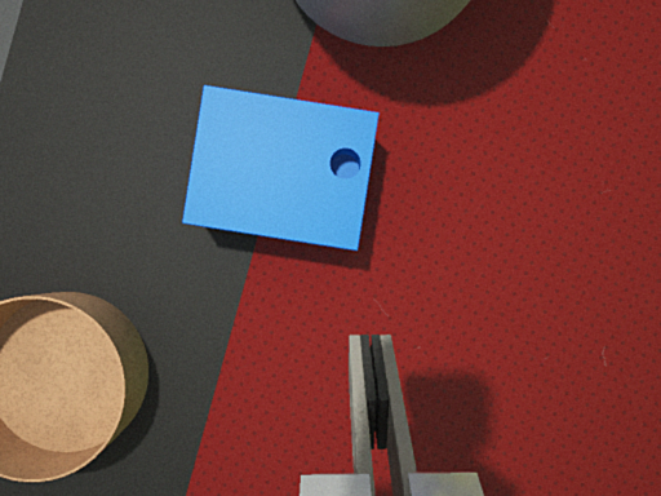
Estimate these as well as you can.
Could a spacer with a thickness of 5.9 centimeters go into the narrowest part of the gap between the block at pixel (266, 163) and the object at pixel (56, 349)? yes
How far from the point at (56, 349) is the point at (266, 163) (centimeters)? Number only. 20.1
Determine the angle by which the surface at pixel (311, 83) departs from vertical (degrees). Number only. 90
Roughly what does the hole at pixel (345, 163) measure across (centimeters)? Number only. 1.9
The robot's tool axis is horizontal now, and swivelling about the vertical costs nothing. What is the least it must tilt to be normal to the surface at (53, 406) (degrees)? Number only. 90
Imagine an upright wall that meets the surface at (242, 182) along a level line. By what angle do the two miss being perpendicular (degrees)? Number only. 0
